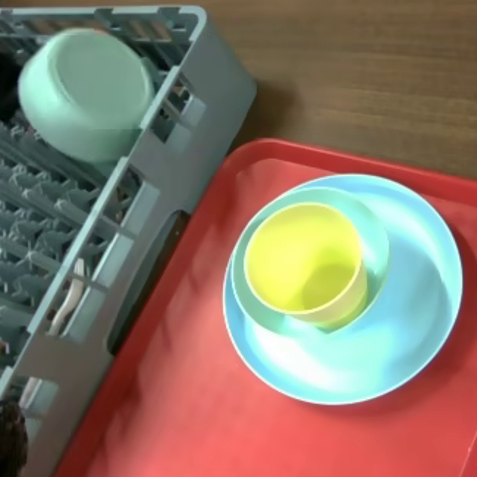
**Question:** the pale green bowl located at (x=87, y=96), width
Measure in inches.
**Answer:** about 4.4 in

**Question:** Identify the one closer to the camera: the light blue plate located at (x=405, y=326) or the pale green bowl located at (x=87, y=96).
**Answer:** the light blue plate

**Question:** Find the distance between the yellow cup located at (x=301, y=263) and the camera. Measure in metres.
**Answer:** about 0.352 m

